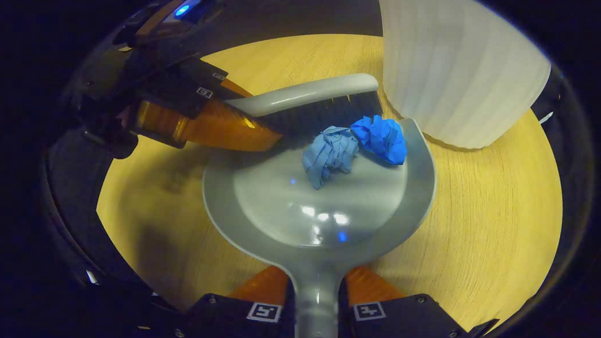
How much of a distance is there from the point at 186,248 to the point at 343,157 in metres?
0.26

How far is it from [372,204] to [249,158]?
12.9 centimetres

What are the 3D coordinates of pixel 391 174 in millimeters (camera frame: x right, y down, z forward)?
(83, 5, 153)

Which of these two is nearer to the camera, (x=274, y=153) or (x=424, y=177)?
(x=424, y=177)

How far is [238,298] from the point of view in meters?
0.07

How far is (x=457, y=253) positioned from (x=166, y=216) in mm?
436

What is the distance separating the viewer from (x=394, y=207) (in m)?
0.14

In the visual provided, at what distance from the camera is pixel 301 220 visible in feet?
0.50

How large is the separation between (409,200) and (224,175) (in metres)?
0.17

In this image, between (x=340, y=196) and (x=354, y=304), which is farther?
(x=340, y=196)

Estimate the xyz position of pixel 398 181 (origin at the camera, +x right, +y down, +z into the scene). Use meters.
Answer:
(0.089, 0.013, 0.150)

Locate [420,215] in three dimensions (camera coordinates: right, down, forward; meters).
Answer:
(0.087, 0.038, 0.110)

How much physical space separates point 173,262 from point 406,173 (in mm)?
356

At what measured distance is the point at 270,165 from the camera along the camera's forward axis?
17.7 cm

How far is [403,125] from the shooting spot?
167mm

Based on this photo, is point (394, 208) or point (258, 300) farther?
point (394, 208)

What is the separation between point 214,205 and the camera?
0.14 metres

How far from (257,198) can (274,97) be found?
0.337ft

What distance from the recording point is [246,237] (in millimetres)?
131

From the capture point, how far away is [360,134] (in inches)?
6.29

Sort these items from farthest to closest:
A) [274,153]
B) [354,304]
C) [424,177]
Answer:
1. [274,153]
2. [424,177]
3. [354,304]

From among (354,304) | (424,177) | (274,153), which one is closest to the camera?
(354,304)

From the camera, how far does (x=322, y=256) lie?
127 mm
